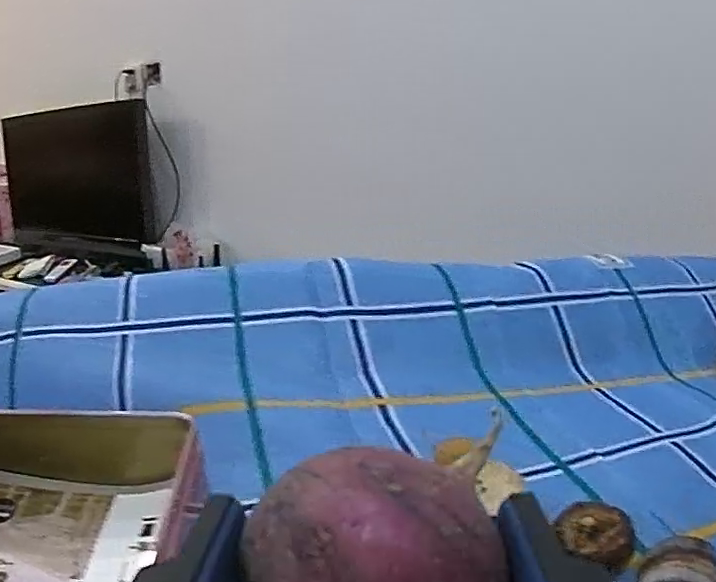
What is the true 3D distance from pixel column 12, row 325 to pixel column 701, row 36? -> About 1.342 m.
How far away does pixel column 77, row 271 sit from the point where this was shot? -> Looks like 1.787 m.
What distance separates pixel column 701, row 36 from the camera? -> I'd say 1.091 m.
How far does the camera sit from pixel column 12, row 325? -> Roughly 0.379 m.
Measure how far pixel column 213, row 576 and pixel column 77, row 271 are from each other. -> Estimated: 1.907 m.
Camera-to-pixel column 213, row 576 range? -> The camera is 0.089 m from pixel column 213, row 576.
